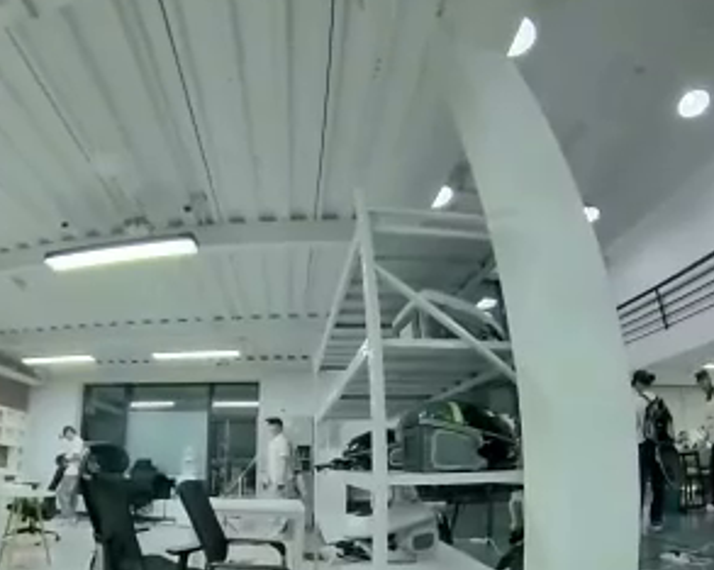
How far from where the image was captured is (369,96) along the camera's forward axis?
211.3 centimetres

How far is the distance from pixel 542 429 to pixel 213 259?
3.07 m

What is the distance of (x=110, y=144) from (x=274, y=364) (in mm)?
3513

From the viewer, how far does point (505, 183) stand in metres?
1.30

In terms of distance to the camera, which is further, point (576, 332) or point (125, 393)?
point (125, 393)

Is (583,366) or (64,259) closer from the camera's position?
(583,366)

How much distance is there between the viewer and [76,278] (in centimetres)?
318.0

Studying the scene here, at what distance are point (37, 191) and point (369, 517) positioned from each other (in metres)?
3.01

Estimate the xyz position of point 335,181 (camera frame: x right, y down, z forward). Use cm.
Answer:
(-13.5, -72.1, 268.4)

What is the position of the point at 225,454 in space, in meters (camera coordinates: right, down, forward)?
(-1.634, 2.131, 4.159)

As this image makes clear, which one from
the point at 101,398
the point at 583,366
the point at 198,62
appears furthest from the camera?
the point at 101,398

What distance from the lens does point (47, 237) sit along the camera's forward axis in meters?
2.53

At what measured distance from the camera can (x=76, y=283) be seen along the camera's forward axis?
3271mm

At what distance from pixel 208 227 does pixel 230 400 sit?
103.52 inches

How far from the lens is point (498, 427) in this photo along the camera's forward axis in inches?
49.20

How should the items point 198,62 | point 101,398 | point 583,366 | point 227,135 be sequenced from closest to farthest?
point 583,366
point 198,62
point 227,135
point 101,398

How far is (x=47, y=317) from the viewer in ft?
12.40

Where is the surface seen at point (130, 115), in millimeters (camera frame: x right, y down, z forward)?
(-1195, -1051, 1883)

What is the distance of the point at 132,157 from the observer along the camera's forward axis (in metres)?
2.14

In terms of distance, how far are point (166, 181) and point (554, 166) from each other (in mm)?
2227

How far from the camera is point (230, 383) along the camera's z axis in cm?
459.6

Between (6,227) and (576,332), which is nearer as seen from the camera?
(576,332)

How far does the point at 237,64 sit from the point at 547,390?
193.7 cm
